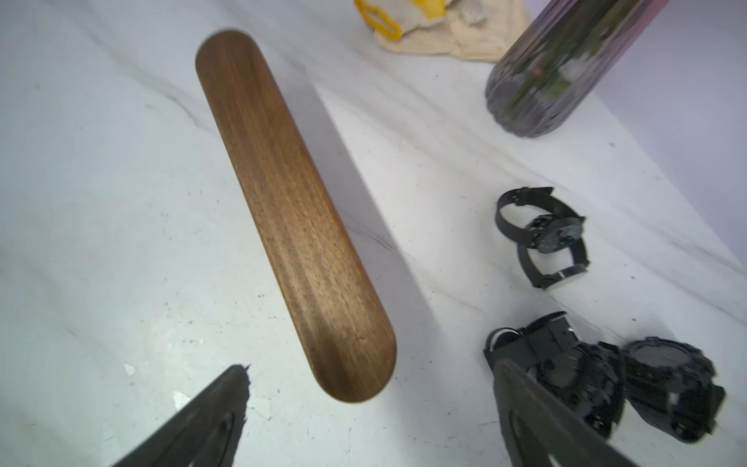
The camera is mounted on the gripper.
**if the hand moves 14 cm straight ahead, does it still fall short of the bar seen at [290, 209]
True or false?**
False

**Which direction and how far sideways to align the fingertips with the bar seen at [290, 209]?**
Left 4.9 cm

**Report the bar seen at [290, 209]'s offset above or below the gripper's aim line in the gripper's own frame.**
Up 2.5 cm

